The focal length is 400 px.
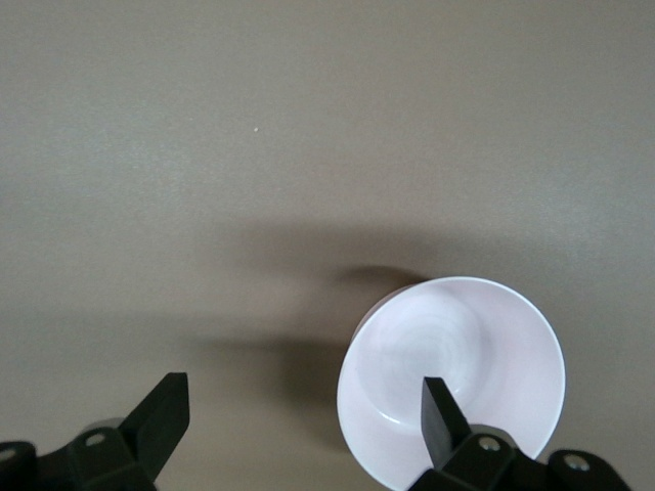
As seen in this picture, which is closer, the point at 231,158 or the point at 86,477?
the point at 86,477

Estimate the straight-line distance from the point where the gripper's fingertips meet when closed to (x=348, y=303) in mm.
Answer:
82

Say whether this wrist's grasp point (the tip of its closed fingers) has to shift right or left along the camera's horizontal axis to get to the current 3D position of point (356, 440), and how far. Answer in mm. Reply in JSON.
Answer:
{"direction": "right", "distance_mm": 24}

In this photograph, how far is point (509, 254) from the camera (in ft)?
0.805

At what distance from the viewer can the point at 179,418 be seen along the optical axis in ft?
0.470

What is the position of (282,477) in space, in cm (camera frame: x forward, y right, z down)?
(24.4, -3.0, 14.1)

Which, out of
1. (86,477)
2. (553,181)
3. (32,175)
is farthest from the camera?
(553,181)

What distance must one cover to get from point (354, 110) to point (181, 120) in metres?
0.097

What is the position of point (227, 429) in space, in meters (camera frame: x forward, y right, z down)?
(0.237, -0.062, 0.108)

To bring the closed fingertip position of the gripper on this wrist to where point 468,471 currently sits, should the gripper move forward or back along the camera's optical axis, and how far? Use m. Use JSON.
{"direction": "back", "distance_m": 0.072}

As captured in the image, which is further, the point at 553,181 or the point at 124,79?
the point at 553,181

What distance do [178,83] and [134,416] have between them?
17.4 cm

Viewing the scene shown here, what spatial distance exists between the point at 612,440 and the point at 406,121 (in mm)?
253

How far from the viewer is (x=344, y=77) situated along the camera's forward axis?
22.4 centimetres

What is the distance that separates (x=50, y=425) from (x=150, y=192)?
0.480ft

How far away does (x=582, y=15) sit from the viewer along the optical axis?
9.24 inches

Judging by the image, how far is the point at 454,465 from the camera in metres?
0.093

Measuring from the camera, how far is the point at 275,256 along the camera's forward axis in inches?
9.07

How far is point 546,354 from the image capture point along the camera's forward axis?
0.212 metres

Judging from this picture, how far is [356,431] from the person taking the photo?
0.707 feet

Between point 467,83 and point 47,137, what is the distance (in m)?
0.237

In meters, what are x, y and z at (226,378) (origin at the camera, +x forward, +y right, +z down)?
(0.234, -0.062, 0.077)

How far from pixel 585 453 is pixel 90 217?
240mm

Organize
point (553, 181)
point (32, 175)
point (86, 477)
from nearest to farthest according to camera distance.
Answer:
1. point (86, 477)
2. point (32, 175)
3. point (553, 181)

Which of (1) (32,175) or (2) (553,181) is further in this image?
(2) (553,181)

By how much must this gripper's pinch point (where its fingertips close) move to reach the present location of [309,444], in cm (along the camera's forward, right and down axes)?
(8.0, -0.3, 5.8)

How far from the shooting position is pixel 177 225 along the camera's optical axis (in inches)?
8.78
